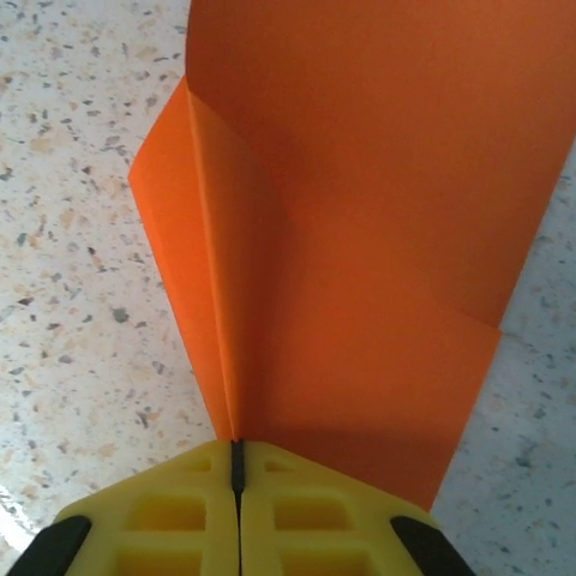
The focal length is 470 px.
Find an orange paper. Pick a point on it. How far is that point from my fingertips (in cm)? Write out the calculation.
Where the fingertips would meet: at (239, 467), depth ≈ 9.3 cm
Orange paper: at (346, 168), depth ≈ 11.2 cm
Ahead = object depth - fingertip depth = 11.2 - 9.3 = 1.9 cm
Right of the fingertips ≈ 2.6 cm
Down from the fingertips ≈ -6.4 cm
Distance = √(ahead² + right² + down²) = √(1.9² + 2.6² + (-6.4)²) = 7.2 cm
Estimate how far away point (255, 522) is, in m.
0.061
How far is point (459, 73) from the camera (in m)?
0.114
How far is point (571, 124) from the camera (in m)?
0.116
